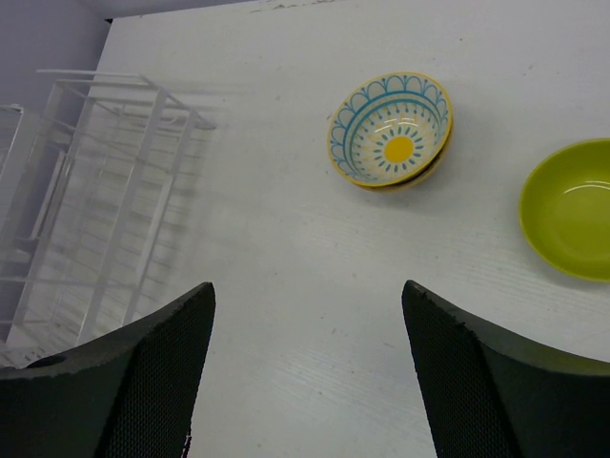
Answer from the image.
Q1. Sideways adjustment for the lime-green bowl seen at (564, 205), in mm? Roughly is fine.
A1. right 220 millimeters

Q2. Please say distance from gripper finger tip until the patterned bowl seen at (391, 128). [mm] Roughly is fine.
A2. 303 millimeters

Q3. Along the approach direction, how far must the gripper still advance to reach the lime-green bowl seen at (564, 205), in mm? Roughly is fine.
A3. 144 millimeters

